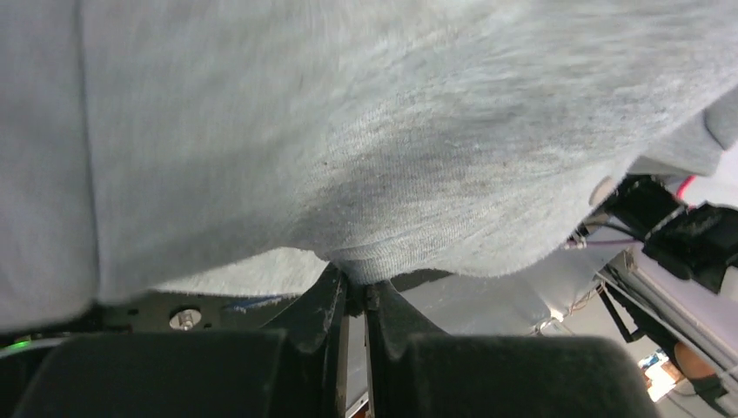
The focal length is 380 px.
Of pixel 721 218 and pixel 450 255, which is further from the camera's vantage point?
pixel 721 218

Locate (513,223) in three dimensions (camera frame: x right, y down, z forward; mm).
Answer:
(62, 4, 155)

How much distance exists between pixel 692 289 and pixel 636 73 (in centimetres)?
75.1

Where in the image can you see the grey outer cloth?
(348, 131)

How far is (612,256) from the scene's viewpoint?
2.409 ft

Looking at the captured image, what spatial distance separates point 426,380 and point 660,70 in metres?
0.19

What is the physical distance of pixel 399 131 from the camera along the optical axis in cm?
13.2

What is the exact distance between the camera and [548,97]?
147 millimetres

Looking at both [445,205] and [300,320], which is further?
[445,205]

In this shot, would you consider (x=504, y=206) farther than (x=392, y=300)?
Yes

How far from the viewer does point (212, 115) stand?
0.13m

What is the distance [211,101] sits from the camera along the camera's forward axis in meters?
0.13

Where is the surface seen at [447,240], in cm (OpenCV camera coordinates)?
(3.3, 1.1, 14.4)

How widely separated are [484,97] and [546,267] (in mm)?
515

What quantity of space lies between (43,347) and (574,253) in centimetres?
64.9

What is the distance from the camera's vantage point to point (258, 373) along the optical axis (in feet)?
0.10

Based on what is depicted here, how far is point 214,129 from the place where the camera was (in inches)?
5.33

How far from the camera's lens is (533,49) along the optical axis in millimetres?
152
